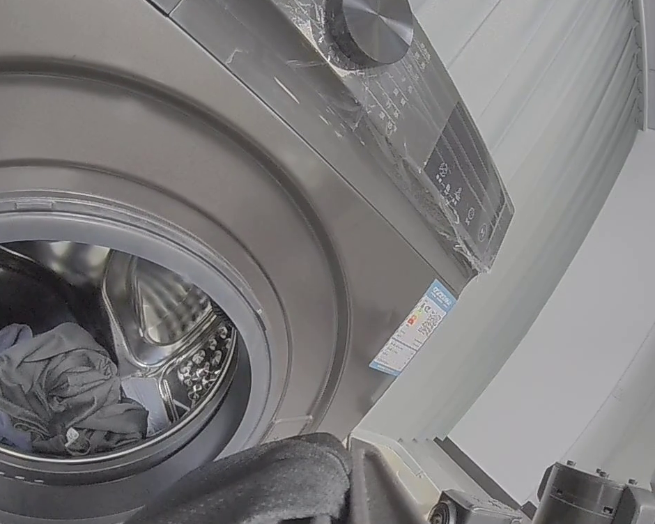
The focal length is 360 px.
I want the one farther from the camera, point (156, 447) or point (44, 28). -> point (156, 447)
How far does point (623, 434) lie from the point of view of this shot, in mm? -> 1677
Please determine whether point (185, 348) is closer to the camera than point (283, 16). (Y/N) -> N
Work out how far point (621, 205) is from the camera's viewpoint. Report lengths in mm. -> 2127
Is point (373, 332) nearer than 800 millimetres to the camera or not? (Y/N) -> Y
Can you measure point (185, 348) to point (621, 205), in mm? -> 2853
How long would a straight line from point (156, 447) to point (373, 332) be, in mm? -> 270
